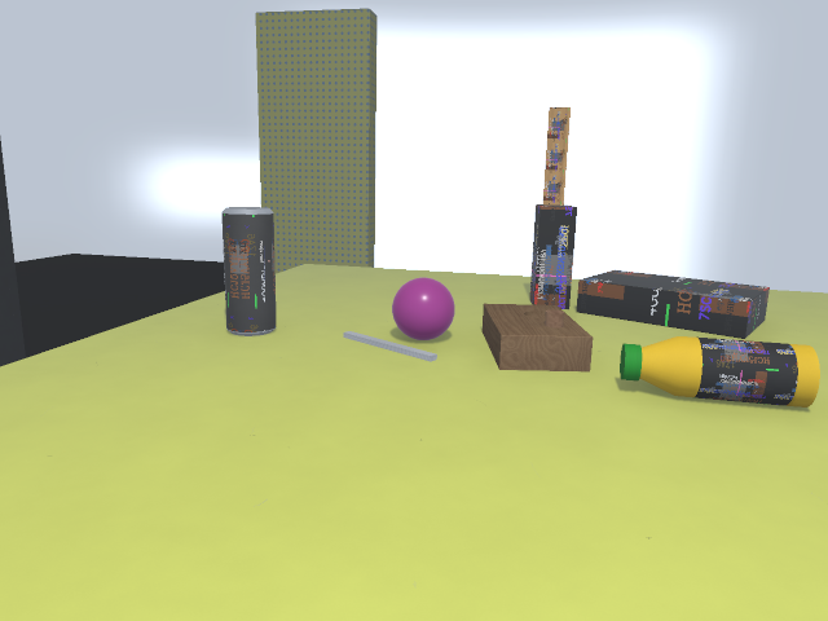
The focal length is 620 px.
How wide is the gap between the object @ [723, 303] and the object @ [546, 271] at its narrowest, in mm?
14
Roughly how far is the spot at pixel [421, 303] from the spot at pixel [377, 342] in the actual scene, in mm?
60
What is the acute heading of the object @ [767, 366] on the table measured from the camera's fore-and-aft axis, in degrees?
78
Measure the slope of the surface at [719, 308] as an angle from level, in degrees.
90
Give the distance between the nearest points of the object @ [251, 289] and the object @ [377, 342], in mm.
78
